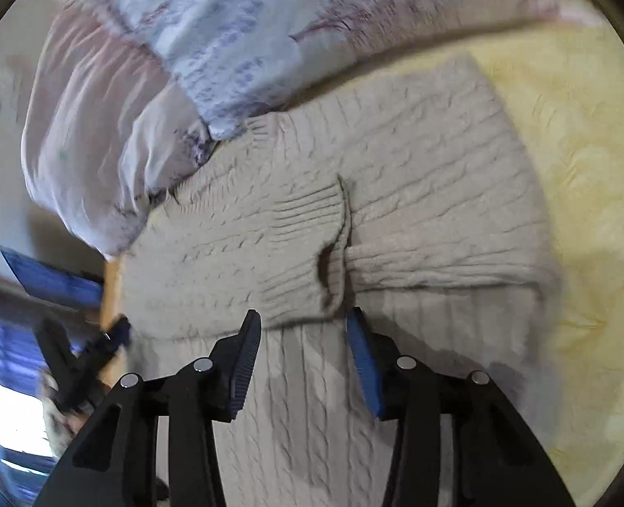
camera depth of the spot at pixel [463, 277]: 9.4 centimeters.
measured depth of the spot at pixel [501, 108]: 9.0 centimeters.
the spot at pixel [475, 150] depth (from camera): 9.6 centimeters.
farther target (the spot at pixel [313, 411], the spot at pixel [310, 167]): The spot at pixel [310, 167].
